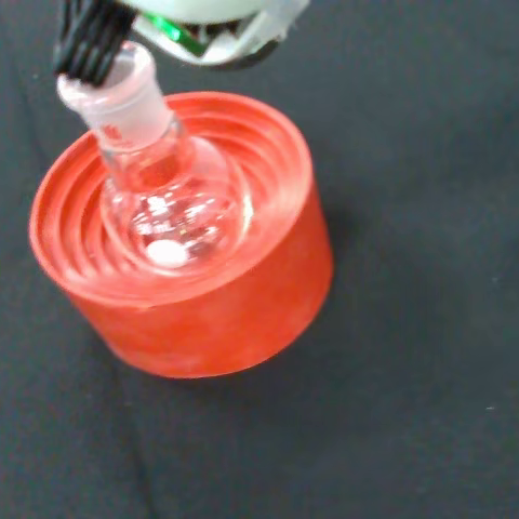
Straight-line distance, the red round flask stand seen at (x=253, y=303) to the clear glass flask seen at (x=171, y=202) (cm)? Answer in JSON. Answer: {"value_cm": 4}
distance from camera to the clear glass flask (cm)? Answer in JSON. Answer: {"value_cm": 21}
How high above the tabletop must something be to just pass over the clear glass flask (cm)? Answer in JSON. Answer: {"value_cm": 10}
